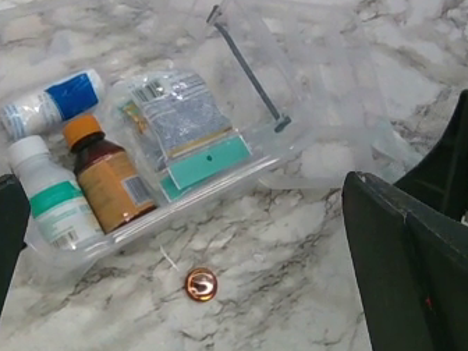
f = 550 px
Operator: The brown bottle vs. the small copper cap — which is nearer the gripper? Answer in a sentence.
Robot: Of the brown bottle and the small copper cap, the one closer to the gripper's fingertips is the brown bottle.
